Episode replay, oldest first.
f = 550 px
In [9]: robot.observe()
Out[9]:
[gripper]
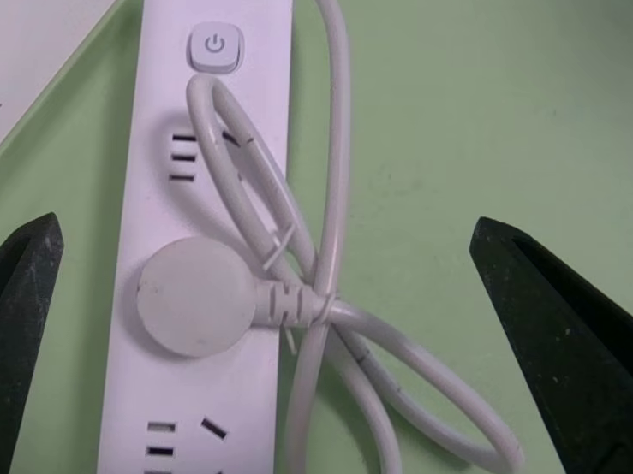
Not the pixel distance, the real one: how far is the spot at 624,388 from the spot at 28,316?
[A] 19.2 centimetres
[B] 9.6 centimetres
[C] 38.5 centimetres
B
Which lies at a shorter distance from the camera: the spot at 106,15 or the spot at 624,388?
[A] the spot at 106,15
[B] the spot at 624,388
B
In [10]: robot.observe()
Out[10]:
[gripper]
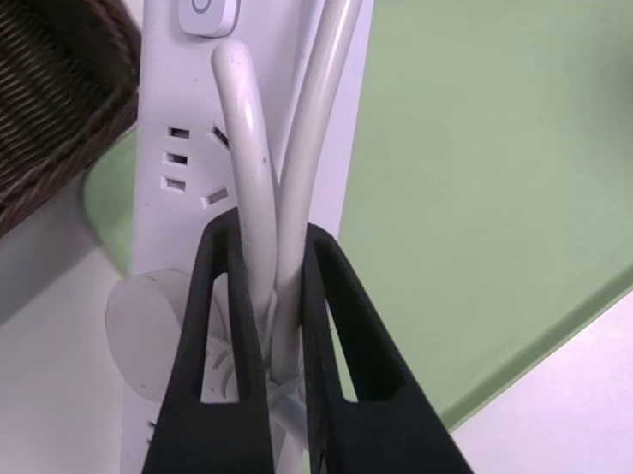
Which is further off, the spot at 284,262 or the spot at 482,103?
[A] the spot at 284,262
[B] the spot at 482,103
B
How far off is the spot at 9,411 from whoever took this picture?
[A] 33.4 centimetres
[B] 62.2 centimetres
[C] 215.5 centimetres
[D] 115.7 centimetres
A
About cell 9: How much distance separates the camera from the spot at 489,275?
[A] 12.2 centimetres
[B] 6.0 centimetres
A
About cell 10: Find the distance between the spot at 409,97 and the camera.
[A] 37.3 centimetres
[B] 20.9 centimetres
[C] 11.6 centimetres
A
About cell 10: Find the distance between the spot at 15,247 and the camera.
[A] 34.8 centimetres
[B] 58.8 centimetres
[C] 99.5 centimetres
A
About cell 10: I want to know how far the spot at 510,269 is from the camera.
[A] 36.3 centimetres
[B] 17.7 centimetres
A
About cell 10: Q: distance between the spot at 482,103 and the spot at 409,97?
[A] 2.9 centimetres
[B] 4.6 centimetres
B
